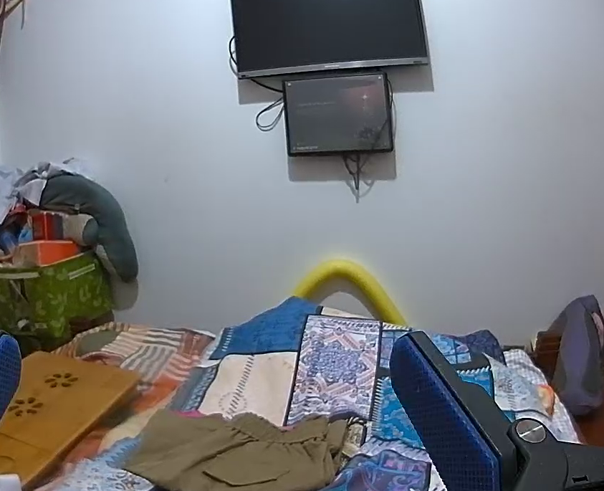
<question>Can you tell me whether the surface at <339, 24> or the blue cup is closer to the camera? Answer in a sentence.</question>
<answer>There isn't a blue cup in this view.</answer>
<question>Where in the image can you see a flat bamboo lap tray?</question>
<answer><51, 413></answer>
